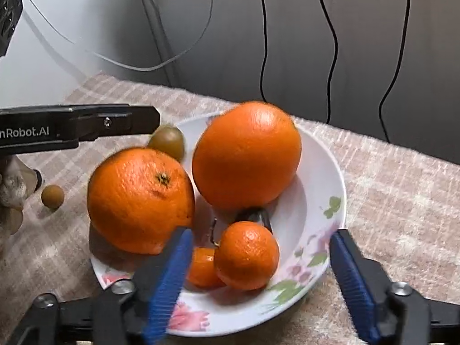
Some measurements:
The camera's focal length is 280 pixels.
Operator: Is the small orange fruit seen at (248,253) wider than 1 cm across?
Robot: Yep.
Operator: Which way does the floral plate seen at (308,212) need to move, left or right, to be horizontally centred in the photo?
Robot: Left.
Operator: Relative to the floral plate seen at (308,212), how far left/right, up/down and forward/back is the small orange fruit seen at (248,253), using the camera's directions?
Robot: 3.7 cm left; 1.2 cm down; 4.3 cm back.
